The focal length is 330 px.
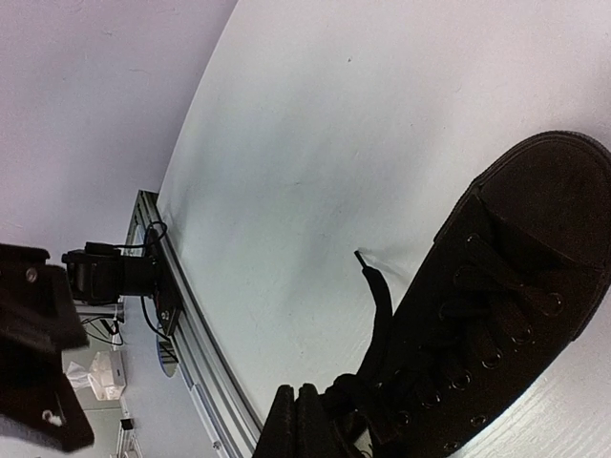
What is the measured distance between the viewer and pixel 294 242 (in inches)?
11.06

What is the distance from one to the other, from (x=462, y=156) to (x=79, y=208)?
2.079 ft

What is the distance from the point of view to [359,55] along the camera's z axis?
0.807 ft

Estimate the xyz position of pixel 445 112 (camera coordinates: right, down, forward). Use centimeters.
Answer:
(9.3, -7.5, 18.7)

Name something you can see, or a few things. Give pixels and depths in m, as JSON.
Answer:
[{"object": "shoe", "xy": [516, 286], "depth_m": 0.106}]

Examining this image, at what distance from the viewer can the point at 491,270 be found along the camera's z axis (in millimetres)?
118

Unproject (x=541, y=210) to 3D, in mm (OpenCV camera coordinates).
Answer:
(98, -8, 108)

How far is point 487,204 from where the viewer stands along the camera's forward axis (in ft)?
0.427

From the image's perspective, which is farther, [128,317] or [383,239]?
[128,317]

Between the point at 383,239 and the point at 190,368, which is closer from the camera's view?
the point at 383,239

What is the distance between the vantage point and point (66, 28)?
356 mm

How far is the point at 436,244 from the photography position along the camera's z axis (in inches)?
6.18

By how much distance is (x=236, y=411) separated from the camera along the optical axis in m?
0.305

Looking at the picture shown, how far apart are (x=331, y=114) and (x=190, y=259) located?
28.9 cm

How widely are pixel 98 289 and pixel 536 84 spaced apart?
50.7cm

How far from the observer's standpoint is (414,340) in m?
0.143

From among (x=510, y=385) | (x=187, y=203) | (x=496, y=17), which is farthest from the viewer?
(x=187, y=203)

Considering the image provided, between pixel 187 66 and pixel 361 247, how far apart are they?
458mm
